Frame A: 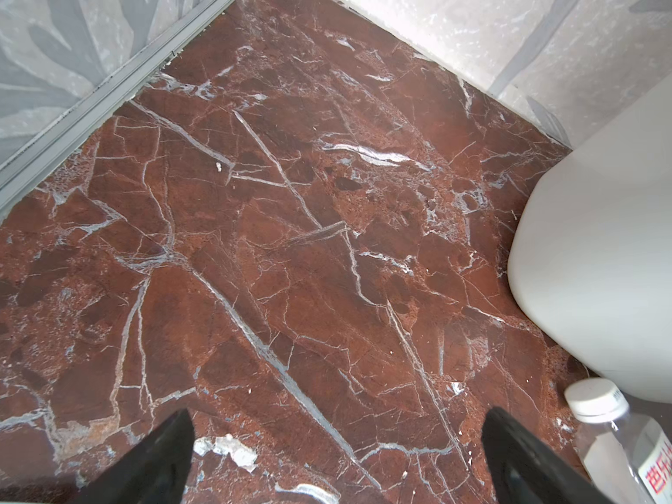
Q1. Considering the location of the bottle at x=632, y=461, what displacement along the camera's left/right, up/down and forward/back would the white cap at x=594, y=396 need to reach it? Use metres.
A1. right 0.007, down 0.036, back 0.025

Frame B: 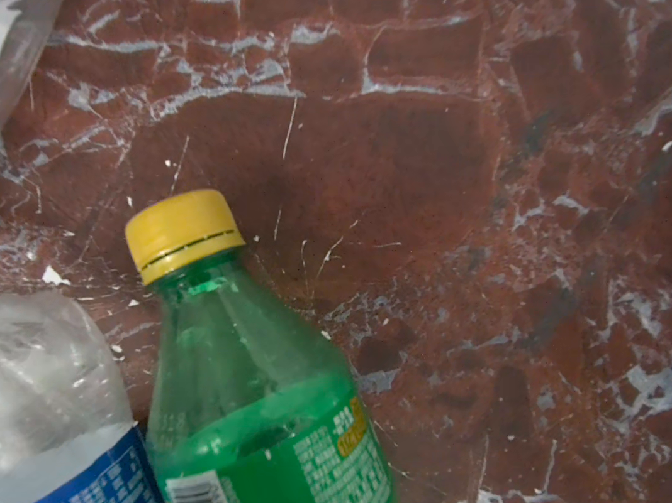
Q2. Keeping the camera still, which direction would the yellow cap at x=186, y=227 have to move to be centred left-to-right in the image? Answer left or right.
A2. right

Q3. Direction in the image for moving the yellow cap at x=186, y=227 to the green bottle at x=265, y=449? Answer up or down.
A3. down

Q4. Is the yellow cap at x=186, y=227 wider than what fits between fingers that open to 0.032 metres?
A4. Nope.

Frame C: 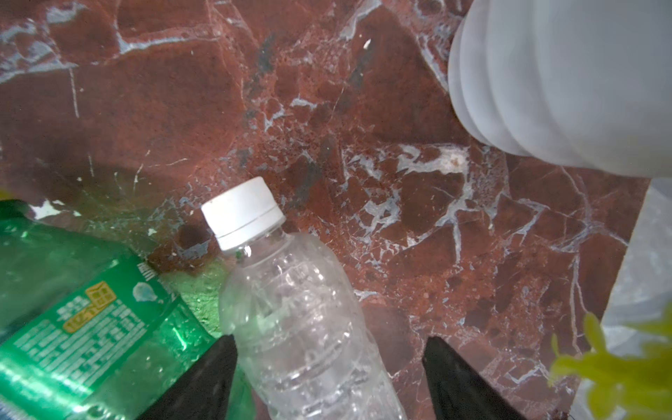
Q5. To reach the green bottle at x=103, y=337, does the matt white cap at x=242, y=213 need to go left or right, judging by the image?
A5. left

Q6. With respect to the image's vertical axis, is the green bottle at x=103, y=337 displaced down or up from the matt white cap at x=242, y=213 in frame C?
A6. down

